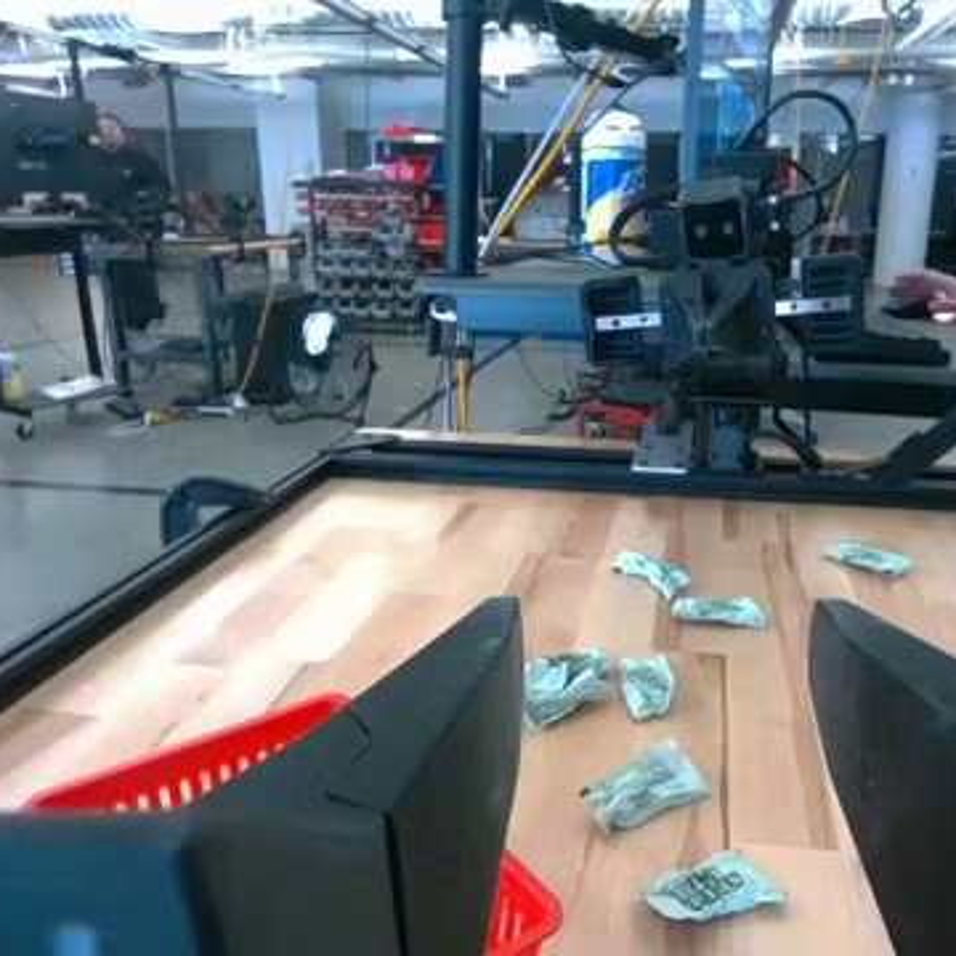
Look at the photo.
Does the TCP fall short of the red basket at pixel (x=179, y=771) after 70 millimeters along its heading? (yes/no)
Yes
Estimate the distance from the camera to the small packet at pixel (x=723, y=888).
324 millimeters
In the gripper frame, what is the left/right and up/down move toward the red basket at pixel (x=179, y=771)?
Left by 160 millimeters, then down by 147 millimeters
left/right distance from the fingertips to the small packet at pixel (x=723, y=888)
Right by 39 millimeters
